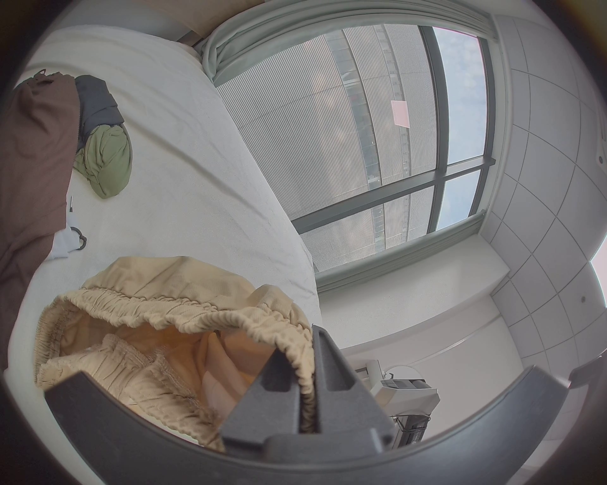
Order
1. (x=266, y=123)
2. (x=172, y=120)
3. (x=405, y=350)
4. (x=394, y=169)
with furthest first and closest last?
1. (x=405, y=350)
2. (x=394, y=169)
3. (x=266, y=123)
4. (x=172, y=120)

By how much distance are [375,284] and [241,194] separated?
1976 millimetres

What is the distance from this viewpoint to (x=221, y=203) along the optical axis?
490mm

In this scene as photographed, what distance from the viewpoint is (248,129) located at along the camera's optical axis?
0.979 meters

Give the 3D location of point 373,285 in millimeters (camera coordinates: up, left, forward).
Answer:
(-565, -921, 2024)

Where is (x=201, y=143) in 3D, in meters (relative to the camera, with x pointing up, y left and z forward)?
(0.340, 0.350, 0.453)

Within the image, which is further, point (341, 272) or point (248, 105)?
point (341, 272)

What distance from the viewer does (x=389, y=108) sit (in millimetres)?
937

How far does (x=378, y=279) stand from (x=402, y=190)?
120.8cm

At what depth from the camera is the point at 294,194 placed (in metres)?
1.411

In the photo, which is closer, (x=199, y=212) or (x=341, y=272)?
(x=199, y=212)

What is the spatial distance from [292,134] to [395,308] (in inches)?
82.73

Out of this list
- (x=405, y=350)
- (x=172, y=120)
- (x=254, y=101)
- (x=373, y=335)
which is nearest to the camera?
(x=172, y=120)

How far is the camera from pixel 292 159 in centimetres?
119.2

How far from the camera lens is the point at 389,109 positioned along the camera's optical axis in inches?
37.16

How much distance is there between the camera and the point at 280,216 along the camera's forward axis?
1.153 m

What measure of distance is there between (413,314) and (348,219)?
1.388m

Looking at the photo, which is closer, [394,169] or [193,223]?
[193,223]

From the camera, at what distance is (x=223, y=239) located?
45.1 cm

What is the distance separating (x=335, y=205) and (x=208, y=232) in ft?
4.273

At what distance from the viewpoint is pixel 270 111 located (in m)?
0.913

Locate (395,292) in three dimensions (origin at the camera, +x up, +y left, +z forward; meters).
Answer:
(-0.632, -1.167, 1.864)

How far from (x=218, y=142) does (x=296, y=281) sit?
0.819 metres
